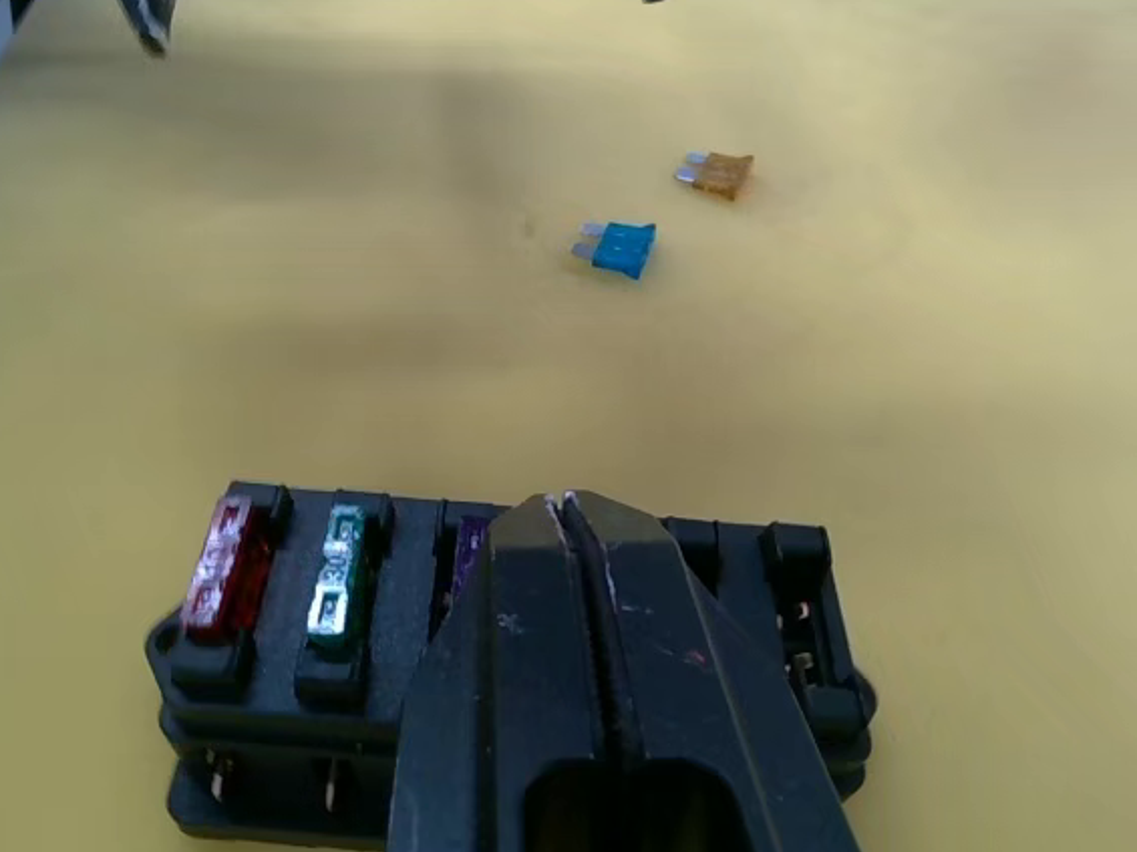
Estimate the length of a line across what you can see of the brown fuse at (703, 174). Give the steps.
True size: about 2.0 cm
Edge pixels: (675, 172), (749, 178)
Size in pixels = sqrt((749 - 675)^2 + (178 - 172)^2) = 74 px
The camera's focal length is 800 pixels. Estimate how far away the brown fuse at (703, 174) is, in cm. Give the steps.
Distance from the camera = focal length * true size / size in pixels = 800 * 2.0 / 74 = 21.6 cm
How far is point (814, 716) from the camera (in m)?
0.101
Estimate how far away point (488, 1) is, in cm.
28.1
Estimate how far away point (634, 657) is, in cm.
6.4
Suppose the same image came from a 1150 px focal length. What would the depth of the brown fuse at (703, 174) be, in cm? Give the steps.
Distance from the camera = focal length * true size / size in pixels = 1150 * 2.0 / 74 = 31.1 cm
